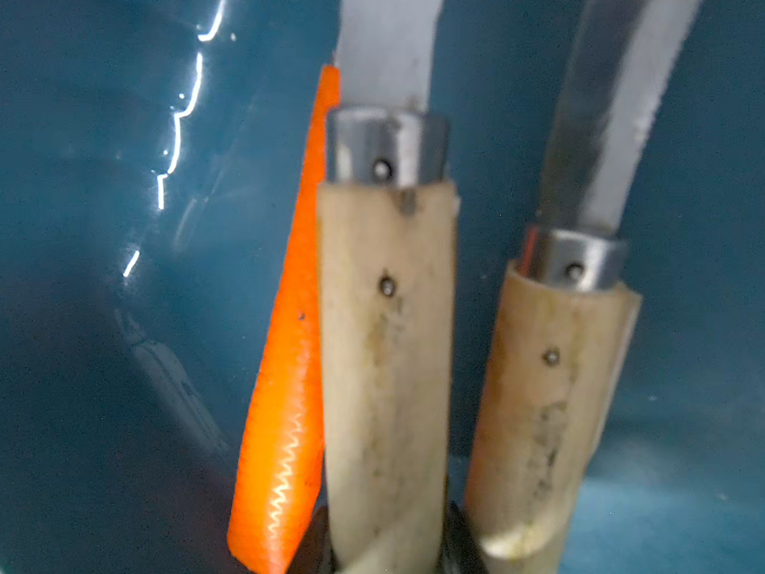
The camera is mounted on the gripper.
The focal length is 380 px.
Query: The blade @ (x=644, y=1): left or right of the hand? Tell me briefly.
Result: Going by the photo, right.
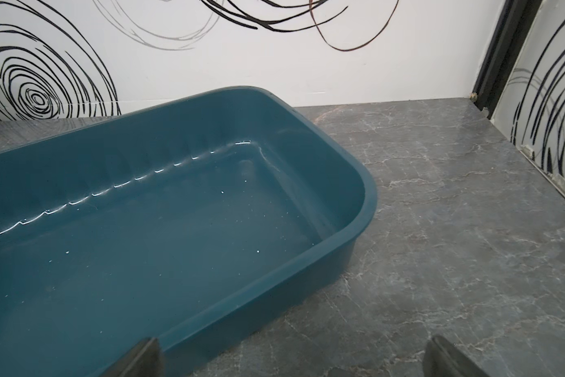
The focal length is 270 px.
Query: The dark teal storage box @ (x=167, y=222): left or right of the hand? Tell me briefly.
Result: Going by the photo, left.
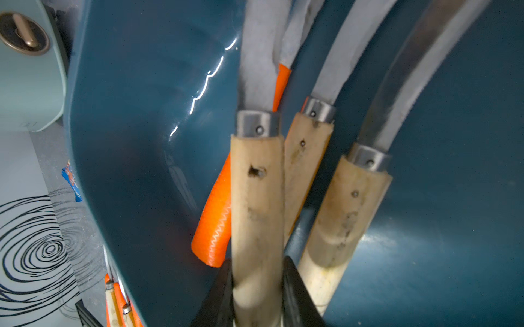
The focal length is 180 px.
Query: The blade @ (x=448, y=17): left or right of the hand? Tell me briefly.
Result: Going by the photo, right.
